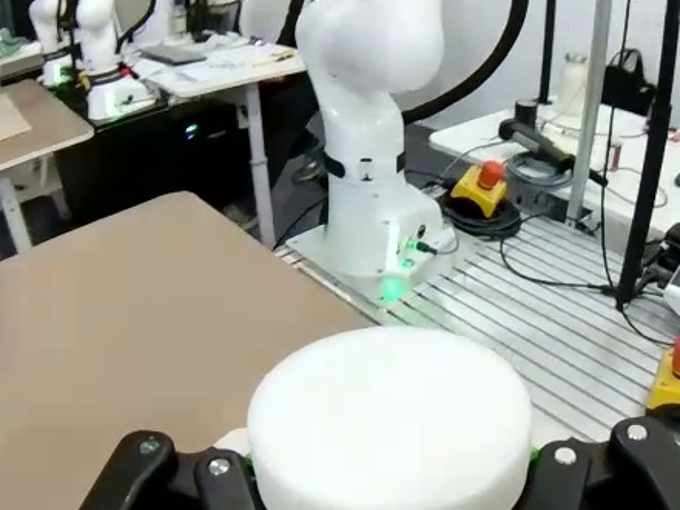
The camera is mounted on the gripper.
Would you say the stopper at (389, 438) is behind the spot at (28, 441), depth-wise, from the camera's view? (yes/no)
no
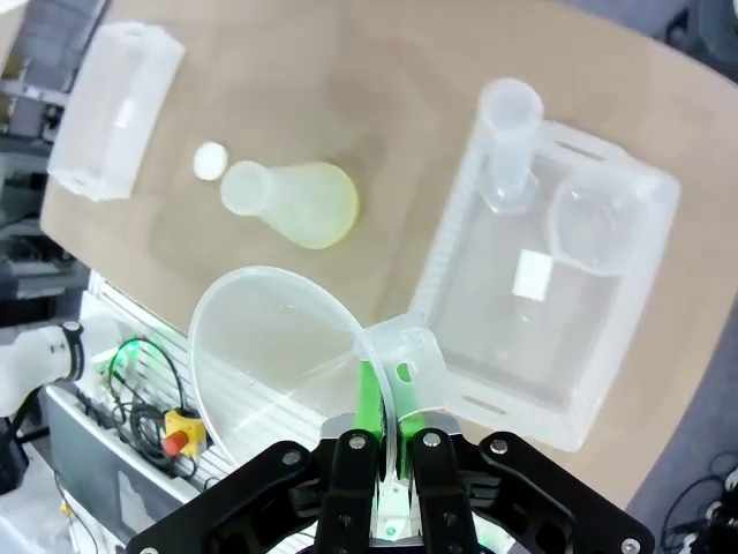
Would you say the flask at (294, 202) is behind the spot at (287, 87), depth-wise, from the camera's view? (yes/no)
no
